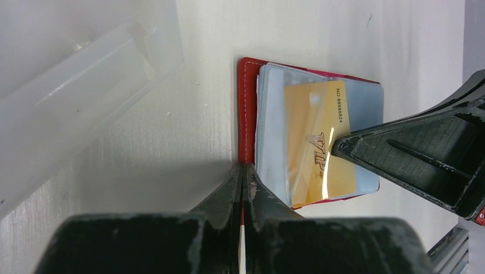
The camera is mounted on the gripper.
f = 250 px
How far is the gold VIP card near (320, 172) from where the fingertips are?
About 62 millimeters straight-line.

